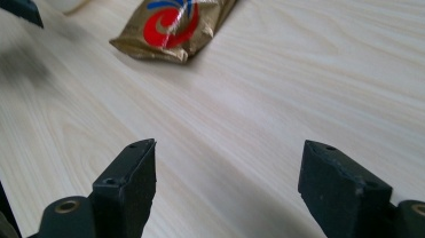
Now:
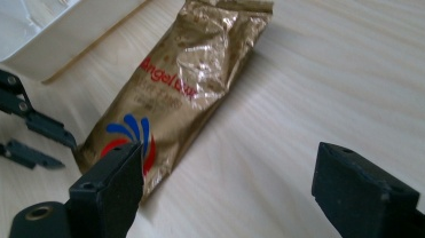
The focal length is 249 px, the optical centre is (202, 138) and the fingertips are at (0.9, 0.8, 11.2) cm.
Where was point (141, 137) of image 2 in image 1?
[184, 2]
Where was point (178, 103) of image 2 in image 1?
out of view
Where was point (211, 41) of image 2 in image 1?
out of view
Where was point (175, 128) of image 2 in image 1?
out of view
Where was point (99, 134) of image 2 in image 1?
[140, 12]
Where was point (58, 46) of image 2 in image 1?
out of view
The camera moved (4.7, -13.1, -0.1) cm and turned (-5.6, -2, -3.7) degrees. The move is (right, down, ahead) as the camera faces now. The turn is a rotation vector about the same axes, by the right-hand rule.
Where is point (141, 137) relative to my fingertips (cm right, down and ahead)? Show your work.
Match in image 1: (184, 2)
Lens distortion: small
Without the rotation = (184, 2) rotated by (5.6, 2, 3.7) degrees = (202, -32)
Parallax in y = -32 - 137 = -169 px
Pixels from centre = -32 - 138 = -170 px
Depth = (focal length · move down - pixels from centre · move ahead) / parallax = (249 · (-13.1) - (-170) · (-0.1)) / (-169) = (-3261.9 - 17) / (-169) = -3278.9 / (-169) = 19.4 cm
Right of the camera = (x - centre x) · depth / focal length = (141 - 202) · 19.4 / 249 = -4.8 cm
Down from the camera = (y - centre y) · depth / focal length = (137 - 138) · 19.4 / 249 = -0.1 cm
From the fingertips = (right, down, depth) - fingertips = (-4.8, -0.1, 19.4) - (0.9, 0.8, 11.2) = (-5.7, -0.9, 8.2) cm
If I closed now, would that point be between the fingertips? no
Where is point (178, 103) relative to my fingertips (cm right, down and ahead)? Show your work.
Match in image 1: out of view, so can't triangulate
Depth ≈ 19.5 cm
Right of the camera = (x - centre x) · depth / focal length = (178 - 202) · 19.5 / 249 = -1.9 cm
Down from the camera = (y - centre y) · depth / focal length = (103 - 138) · 19.5 / 249 = -2.7 cm
From the fingertips = (right, down, depth) - fingertips = (-1.9, -2.7, 19.5) - (0.9, 0.8, 11.2) = (-2.8, -3.5, 8.3) cm
If I closed now, would that point be between the fingertips? no
